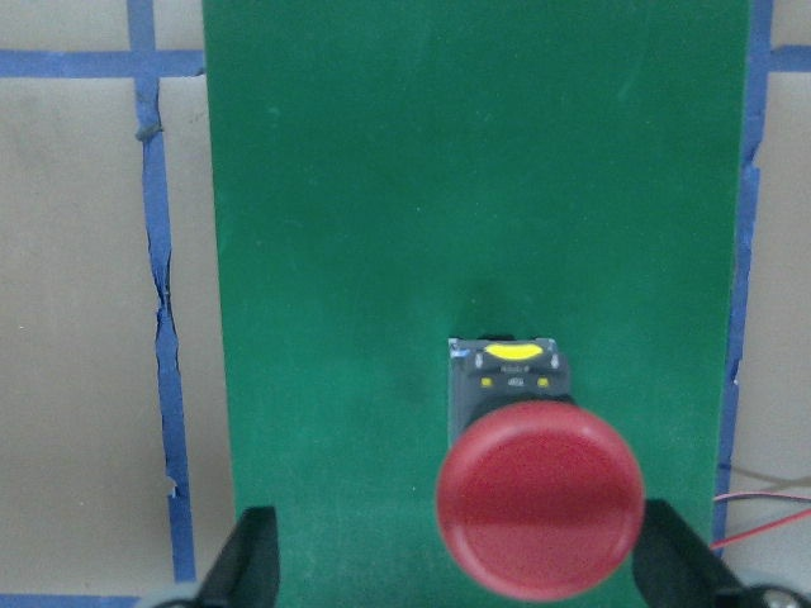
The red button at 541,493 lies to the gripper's right.
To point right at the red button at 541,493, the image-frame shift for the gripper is up.
